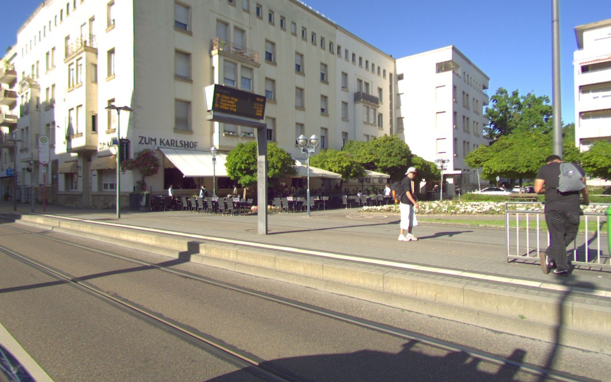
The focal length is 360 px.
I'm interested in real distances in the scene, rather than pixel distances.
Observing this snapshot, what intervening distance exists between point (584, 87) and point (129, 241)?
48.1 metres

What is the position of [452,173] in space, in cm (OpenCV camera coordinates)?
(1758, -204, 4395)

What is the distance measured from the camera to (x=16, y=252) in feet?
28.2

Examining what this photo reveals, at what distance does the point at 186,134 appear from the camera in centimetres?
2454

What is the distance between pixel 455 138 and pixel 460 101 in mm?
5355

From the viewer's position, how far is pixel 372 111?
43715 mm

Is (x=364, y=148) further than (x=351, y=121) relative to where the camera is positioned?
No

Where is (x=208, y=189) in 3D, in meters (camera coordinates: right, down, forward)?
(-7.06, -0.14, 26.03)

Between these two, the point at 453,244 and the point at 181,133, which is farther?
the point at 181,133

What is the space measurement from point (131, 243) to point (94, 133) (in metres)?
23.2

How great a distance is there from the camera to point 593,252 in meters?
5.10

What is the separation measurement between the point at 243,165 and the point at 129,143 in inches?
303

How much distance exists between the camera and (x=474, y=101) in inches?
2099

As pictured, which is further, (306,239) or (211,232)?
(211,232)

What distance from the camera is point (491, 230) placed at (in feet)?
40.0

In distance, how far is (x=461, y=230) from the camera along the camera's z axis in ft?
38.5

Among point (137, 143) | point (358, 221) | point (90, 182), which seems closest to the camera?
point (358, 221)

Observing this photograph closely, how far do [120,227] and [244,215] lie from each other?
7.93 meters

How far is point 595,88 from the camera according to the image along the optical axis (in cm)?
3961

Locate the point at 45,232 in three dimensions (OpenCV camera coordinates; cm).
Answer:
(-937, 147, 1274)

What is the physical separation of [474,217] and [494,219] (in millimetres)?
867

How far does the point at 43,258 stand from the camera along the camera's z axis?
7.77 meters

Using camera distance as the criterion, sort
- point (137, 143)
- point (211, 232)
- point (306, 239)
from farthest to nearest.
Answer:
point (137, 143), point (211, 232), point (306, 239)
